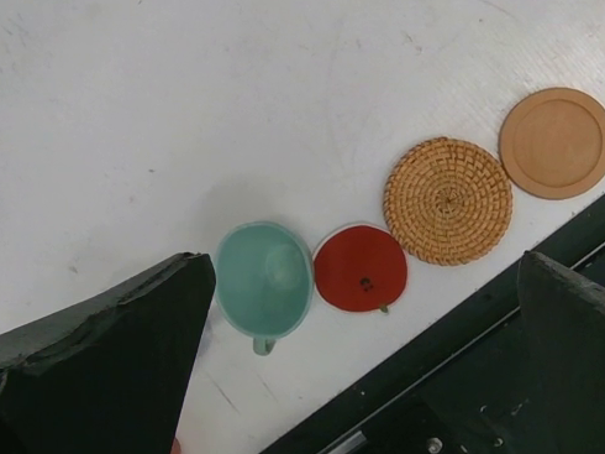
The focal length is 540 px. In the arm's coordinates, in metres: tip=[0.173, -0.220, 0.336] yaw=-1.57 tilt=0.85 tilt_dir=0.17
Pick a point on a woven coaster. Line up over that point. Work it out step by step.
Woven coaster: pixel (450, 202)
Going straight down, the gripper lands at: (433, 202)
Error right in the image ≈ 0.014 m
Error up in the image ≈ 0.001 m
Image right, in the arm's axes = (cos(yaw), sin(yaw)) = (cos(-1.57), sin(-1.57)) = (0.001, -1.000)
Image up, in the arm's axes = (-sin(yaw), cos(yaw)) = (1.000, 0.001)
Move = error right × image right + error up × image up = 0.014 × (0.001, -1.000) + 0.001 × (1.000, 0.001) = (0.001, -0.014) m
Goal = tip + move = (0.173, -0.220) + (0.001, -0.014) = (0.174, -0.234) m
Distance to move = √(0.001² + (-0.014)²) = 0.014 m
Lined up to begin with (within 0.02 m)? 0.014 < 0.02, so yes
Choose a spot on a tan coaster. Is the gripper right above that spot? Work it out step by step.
Tan coaster: pixel (558, 142)
Going straight down, the gripper lands at: (433, 202)
Error right in the image ≈ 0.100 m
Error up in the image ≈ 0.050 m
Image right, in the arm's axes = (cos(yaw), sin(yaw)) = (cos(-1.57), sin(-1.57)) = (0.001, -1.000)
Image up, in the arm's axes = (-sin(yaw), cos(yaw)) = (1.000, 0.001)
Move = error right × image right + error up × image up = 0.100 × (0.001, -1.000) + 0.050 × (1.000, 0.001) = (0.050, -0.100) m
Goal = tip + move = (0.173, -0.220) + (0.050, -0.100) = (0.223, -0.320) m
Distance to move = √(0.050² + (-0.100)²) = 0.112 m
Lined up (within 0.02 m)? 0.112 ≥ 0.02, so no
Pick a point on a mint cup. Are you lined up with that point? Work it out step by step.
Mint cup: pixel (263, 280)
Going straight down, the gripper lands at: (433, 202)
Error right in the image ≈ -0.150 m
Error up in the image ≈ -0.071 m
Image right, in the arm's axes = (cos(yaw), sin(yaw)) = (cos(-1.57), sin(-1.57)) = (0.001, -1.000)
Image up, in the arm's axes = (-sin(yaw), cos(yaw)) = (1.000, 0.001)
Move = error right × image right + error up × image up = -0.150 × (0.001, -1.000) + (-0.071) × (1.000, 0.001) = (-0.071, 0.150) m
Goal = tip + move = (0.173, -0.220) + (-0.071, 0.150) = (0.102, -0.070) m
Distance to move = √((-0.071)² + 0.150²) = 0.166 m
Lined up (within 0.02 m)? 0.166 ≥ 0.02, so no
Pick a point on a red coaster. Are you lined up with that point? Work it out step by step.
Red coaster: pixel (362, 269)
Going straight down, the gripper lands at: (433, 202)
Error right in the image ≈ -0.062 m
Error up in the image ≈ -0.060 m
Image right, in the arm's axes = (cos(yaw), sin(yaw)) = (cos(-1.57), sin(-1.57)) = (0.001, -1.000)
Image up, in the arm's axes = (-sin(yaw), cos(yaw)) = (1.000, 0.001)
Move = error right × image right + error up × image up = -0.062 × (0.001, -1.000) + (-0.060) × (1.000, 0.001) = (-0.060, 0.062) m
Goal = tip + move = (0.173, -0.220) + (-0.060, 0.062) = (0.113, -0.158) m
Distance to move = √((-0.060)² + 0.062²) = 0.086 m
Lined up (within 0.02 m)? 0.086 ≥ 0.02, so no
